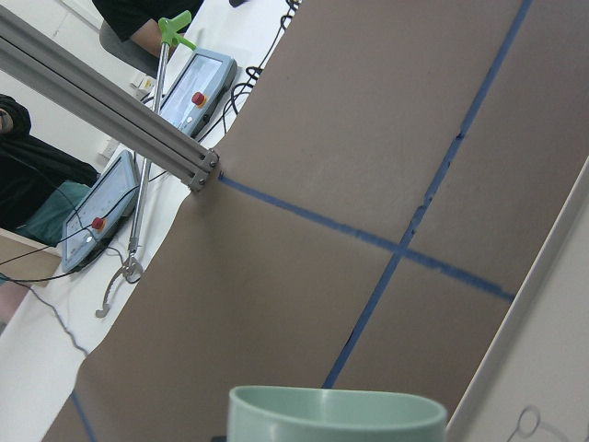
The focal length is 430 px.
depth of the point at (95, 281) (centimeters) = 102.0
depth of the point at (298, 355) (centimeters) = 44.1
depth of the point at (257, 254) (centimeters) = 54.5
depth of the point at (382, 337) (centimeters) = 39.3
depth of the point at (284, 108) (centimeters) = 64.6
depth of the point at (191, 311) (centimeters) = 57.8
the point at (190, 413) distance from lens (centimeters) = 49.8
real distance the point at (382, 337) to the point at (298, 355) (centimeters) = 9.6
